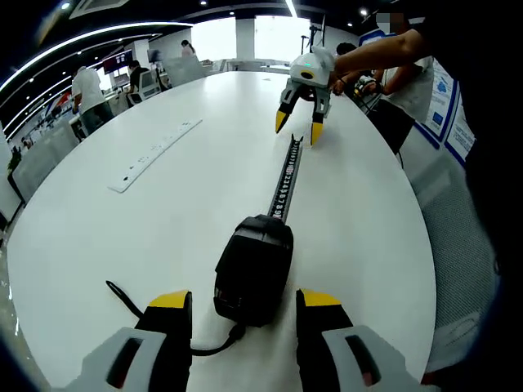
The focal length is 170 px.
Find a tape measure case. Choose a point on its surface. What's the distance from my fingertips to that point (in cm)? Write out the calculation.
Where the fingertips would meet: pixel (257, 288), depth: about 11.6 cm
Tape measure case: pixel (255, 265), depth: about 9.2 cm
Forward = object depth - fingertip depth = 9.2 - 11.6 = -2.4 cm
Right of the fingertips: about -0.2 cm
Down from the fingertips: about -2.7 cm
Straight-line distance = sqrt(forward^2 + right^2 + down^2) = sqrt((-2.4)^2 + (-0.2)^2 + (-2.7)^2) = 3.6 cm
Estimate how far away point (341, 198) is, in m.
0.246
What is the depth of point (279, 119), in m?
0.337
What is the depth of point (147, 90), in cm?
203.7
